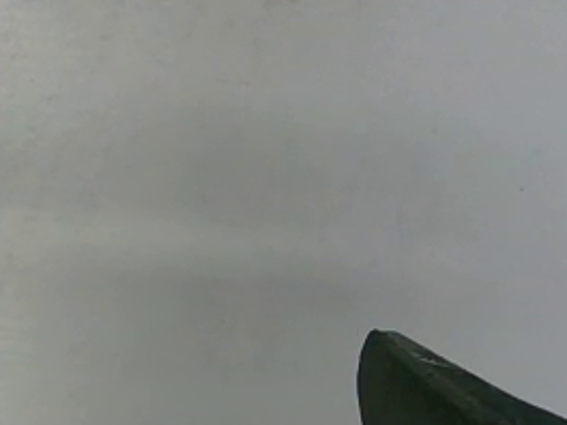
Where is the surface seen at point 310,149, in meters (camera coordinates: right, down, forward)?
(0.008, -0.021, 0.293)

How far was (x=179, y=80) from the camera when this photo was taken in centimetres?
27.6

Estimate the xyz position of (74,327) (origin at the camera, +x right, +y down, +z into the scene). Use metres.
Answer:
(-0.071, 0.039, 0.279)

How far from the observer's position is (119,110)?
27.2 cm

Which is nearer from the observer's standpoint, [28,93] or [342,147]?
[28,93]

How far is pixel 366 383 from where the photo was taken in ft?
0.487

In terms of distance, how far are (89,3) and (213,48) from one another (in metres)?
0.043

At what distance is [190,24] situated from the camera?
0.275 metres

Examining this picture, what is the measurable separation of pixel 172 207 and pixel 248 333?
53 millimetres

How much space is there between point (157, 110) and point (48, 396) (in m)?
0.104

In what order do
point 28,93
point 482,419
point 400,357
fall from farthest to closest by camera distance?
point 28,93 → point 400,357 → point 482,419

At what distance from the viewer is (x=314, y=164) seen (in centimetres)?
29.4

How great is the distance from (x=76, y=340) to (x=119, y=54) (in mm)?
96

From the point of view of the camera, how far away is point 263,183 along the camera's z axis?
0.951 ft

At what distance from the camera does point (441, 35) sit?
0.300 m

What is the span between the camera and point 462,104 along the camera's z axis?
30.6 centimetres

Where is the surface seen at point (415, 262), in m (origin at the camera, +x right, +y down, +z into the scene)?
(0.045, 0.018, 0.311)

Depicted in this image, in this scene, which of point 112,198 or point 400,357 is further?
point 112,198

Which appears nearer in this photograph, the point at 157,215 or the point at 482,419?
the point at 482,419

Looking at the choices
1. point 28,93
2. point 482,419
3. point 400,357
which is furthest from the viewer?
point 28,93

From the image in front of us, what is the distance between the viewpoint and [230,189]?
0.287 m

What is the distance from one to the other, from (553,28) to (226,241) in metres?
0.134

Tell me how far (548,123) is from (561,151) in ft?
0.037
